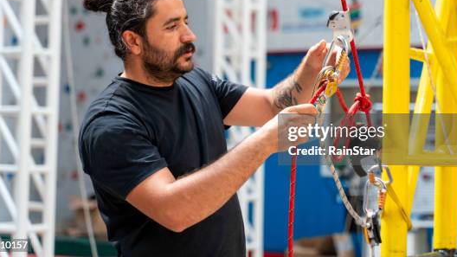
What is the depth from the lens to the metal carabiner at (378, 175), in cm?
236.1
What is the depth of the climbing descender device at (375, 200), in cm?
223.6
